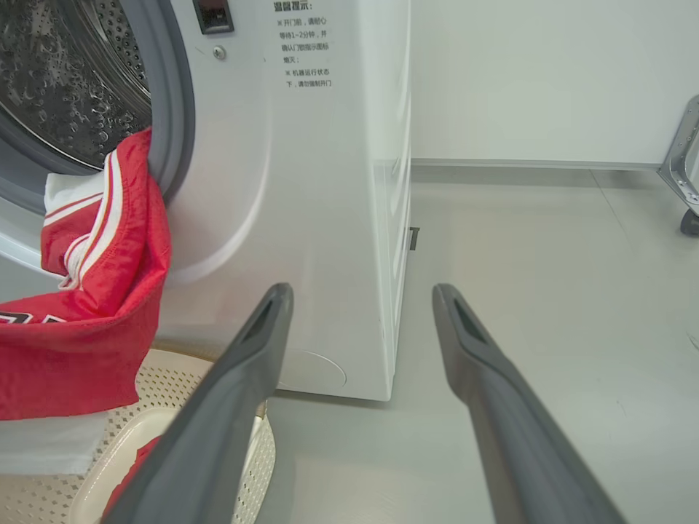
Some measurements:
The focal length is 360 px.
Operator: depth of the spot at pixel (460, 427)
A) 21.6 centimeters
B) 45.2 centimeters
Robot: B
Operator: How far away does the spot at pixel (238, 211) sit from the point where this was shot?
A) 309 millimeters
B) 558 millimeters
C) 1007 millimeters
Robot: A
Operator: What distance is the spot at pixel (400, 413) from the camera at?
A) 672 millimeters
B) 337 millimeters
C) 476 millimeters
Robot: C
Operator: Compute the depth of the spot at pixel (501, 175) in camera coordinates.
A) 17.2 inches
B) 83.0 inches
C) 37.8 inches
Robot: C
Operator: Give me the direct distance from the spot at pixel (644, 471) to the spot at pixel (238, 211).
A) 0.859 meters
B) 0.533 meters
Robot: B
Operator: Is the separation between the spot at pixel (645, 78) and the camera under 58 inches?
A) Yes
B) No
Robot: A
